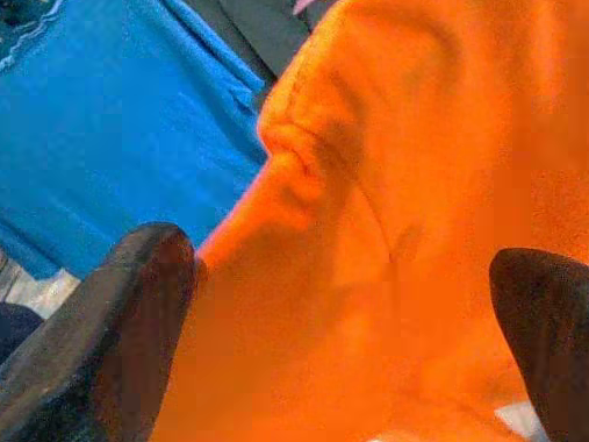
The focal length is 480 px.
Q1. Distance of pixel (151, 291) from the lens?
(A) 0.076 meters
(B) 0.043 meters
(C) 0.024 meters
A1. (A)

Q2. Please tell me the depth of pixel (133, 439) as seen from the camera.
(A) 0.044 meters
(B) 0.166 meters
(C) 0.068 meters
(D) 0.107 meters
A2. (C)

Q3. Straight-line distance, pixel (93, 168) to pixel (392, 28)?
(A) 0.375 meters
(B) 0.685 meters
A3. (B)

Q4. Quick check: how far is pixel (566, 349) from pixel (133, 439)?
(A) 0.016 meters
(B) 0.033 meters
(C) 0.008 meters
(D) 0.067 meters
A4. (D)

Q5. Estimate the real-world distance between pixel (166, 106) and pixel (385, 208).
(A) 0.654 meters
(B) 0.324 meters
(C) 1.319 meters
(D) 2.662 meters
A5. (A)

Q6. Between pixel (385, 208) and pixel (93, 168), what's closest to the camera?
(A) pixel (93, 168)
(B) pixel (385, 208)
A6. (B)

Q7. Distance of pixel (392, 28) from camera < 0.2 meters?
(A) Yes
(B) No
A7. (A)

Q8. Which object has the greater depth, pixel (166, 106) or pixel (566, 349)?
(A) pixel (166, 106)
(B) pixel (566, 349)
A8. (A)

